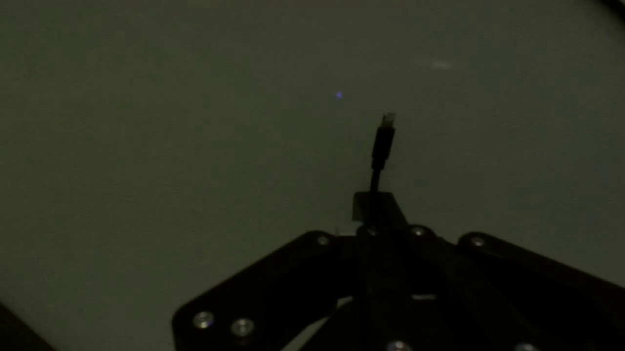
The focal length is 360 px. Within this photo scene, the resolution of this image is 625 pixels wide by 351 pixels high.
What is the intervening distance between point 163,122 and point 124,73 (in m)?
0.033

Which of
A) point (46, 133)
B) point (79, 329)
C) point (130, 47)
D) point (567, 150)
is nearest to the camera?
point (567, 150)

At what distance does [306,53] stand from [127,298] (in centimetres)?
18.6

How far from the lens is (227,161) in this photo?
195 mm

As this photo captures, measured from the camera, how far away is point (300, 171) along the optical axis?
0.189 meters

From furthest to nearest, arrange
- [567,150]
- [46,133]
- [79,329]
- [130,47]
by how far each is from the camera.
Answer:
[79,329] → [46,133] → [130,47] → [567,150]

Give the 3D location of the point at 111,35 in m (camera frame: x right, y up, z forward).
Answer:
(-0.107, 0.075, 0.191)

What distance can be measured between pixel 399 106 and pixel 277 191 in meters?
0.077

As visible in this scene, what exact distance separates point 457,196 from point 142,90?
6.86 inches

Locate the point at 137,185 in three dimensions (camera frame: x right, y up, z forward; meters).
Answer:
(-0.102, -0.005, 0.207)

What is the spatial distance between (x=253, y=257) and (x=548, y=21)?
18.4cm

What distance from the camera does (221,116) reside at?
0.190 m

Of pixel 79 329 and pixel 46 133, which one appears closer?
pixel 46 133

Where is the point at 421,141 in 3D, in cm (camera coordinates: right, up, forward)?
(5.2, 1.8, 17.6)

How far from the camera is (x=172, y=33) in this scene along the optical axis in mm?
185

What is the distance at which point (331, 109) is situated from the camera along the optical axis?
17.9 centimetres

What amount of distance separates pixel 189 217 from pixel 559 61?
200 mm

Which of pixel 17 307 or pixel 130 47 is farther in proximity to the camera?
pixel 17 307

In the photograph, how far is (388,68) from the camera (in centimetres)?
17.1

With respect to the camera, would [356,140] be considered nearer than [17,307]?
Yes

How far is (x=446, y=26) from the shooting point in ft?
0.535

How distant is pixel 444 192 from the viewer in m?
0.179

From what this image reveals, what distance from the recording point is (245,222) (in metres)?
0.200
